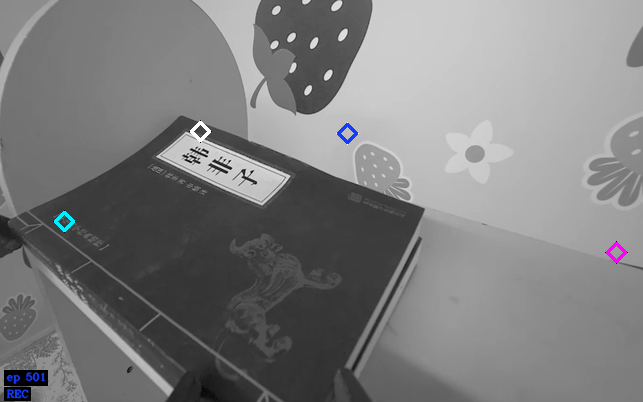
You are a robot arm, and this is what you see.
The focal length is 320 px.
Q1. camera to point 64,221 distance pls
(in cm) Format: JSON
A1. {"answer_cm": 14.4}

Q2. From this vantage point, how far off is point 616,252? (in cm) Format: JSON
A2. {"answer_cm": 35.9}

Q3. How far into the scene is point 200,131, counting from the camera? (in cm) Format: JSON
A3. {"answer_cm": 21.4}

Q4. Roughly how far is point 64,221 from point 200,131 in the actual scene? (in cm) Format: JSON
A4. {"answer_cm": 10.2}

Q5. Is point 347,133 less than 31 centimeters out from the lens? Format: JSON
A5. {"answer": false}

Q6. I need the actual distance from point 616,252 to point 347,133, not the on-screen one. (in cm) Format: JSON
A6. {"answer_cm": 29.8}

